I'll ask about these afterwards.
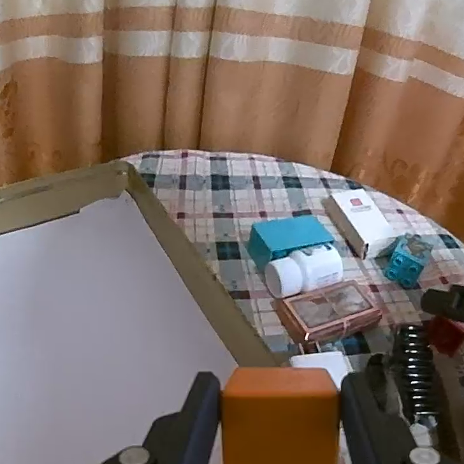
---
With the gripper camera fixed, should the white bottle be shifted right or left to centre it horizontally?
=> left
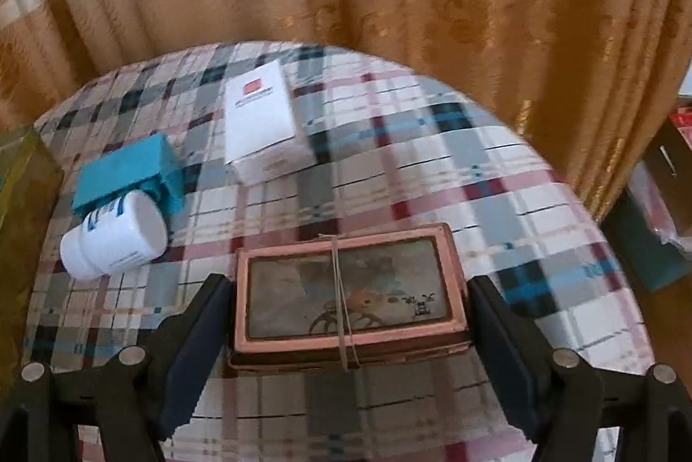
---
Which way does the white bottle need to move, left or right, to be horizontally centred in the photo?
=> right
